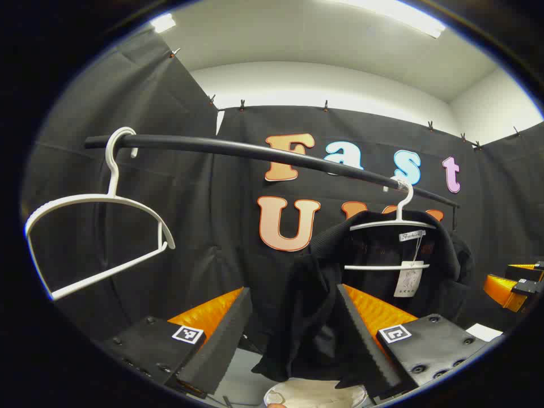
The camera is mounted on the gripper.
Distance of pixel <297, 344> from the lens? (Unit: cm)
24.8cm
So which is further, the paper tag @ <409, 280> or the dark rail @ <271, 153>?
the paper tag
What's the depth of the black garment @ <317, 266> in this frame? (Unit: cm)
27.5cm
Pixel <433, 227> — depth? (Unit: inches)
8.8in
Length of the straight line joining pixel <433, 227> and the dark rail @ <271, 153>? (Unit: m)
0.307m
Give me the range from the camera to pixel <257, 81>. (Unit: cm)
112.4cm
